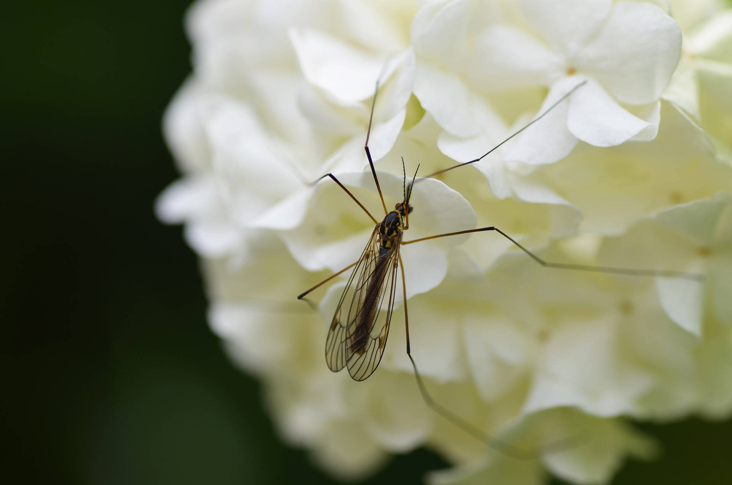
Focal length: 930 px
the white petal located at x=587, y=377 to the crane fly located at x=379, y=291 straight line (metres): 0.021
width across the white petal located at x=587, y=377 (metres): 0.010
width across the crane fly (metres): 0.038
